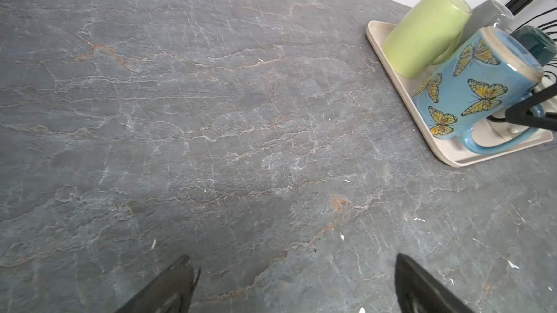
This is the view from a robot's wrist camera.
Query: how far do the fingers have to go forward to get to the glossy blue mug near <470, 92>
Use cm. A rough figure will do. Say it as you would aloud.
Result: twenty centimetres
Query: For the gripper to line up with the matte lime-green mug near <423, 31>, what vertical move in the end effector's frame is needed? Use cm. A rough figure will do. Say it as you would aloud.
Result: up: eight centimetres
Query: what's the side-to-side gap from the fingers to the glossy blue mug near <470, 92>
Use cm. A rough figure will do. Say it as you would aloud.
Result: right: twenty-one centimetres
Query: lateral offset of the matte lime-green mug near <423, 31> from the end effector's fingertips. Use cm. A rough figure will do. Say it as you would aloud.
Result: right: eighteen centimetres
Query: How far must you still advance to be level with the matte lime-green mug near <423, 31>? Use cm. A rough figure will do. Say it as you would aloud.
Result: twenty-eight centimetres
